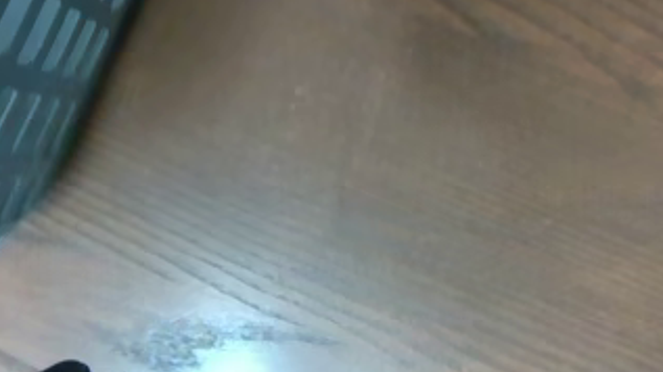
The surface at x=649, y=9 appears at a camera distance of 359 mm.
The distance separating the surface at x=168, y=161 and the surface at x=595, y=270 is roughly 238 mm.
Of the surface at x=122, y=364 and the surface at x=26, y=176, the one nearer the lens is the surface at x=26, y=176.
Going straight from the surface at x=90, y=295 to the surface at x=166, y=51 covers 134 mm.
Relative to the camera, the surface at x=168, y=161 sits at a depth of 371 mm.
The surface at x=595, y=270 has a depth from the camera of 363 mm.
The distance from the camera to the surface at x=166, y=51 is 369 mm.
